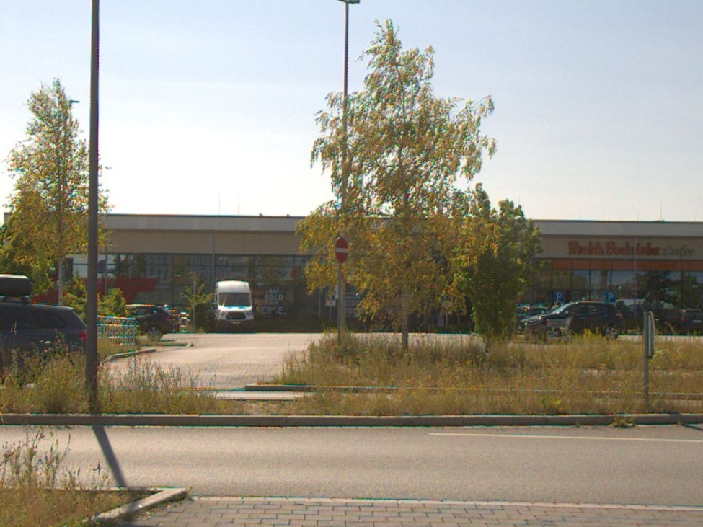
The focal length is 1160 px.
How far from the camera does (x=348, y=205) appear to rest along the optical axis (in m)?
28.4

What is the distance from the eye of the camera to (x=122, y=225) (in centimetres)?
6850

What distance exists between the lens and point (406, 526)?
26.4ft

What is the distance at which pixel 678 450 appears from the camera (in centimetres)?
1244

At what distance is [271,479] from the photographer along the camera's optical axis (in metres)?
10.3

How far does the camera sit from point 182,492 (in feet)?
29.4

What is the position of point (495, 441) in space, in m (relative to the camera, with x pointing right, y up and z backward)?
(1.54, -1.83, -12.69)

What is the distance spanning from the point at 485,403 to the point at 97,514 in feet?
25.5

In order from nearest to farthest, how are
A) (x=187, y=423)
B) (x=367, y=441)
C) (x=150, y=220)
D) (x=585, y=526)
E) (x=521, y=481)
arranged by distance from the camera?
(x=585, y=526)
(x=521, y=481)
(x=367, y=441)
(x=187, y=423)
(x=150, y=220)

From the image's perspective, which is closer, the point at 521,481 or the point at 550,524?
the point at 550,524

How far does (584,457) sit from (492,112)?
18044 millimetres

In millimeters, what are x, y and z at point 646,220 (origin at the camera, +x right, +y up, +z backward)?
(17794, 2479, -72007)

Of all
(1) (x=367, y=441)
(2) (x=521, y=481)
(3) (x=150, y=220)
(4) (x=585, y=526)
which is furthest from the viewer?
(3) (x=150, y=220)

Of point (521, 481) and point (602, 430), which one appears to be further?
point (602, 430)

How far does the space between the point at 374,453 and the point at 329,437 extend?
1.28m

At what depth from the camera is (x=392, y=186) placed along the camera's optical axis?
27372 mm

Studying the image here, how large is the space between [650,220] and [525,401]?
195 feet

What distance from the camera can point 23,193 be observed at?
29250 millimetres

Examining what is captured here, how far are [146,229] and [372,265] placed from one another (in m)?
43.9

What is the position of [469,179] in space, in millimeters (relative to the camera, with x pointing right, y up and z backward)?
(2889, 1964, -28790)

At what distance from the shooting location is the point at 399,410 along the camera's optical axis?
14.4 meters

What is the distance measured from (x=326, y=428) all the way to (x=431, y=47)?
1802cm

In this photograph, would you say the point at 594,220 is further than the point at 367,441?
Yes
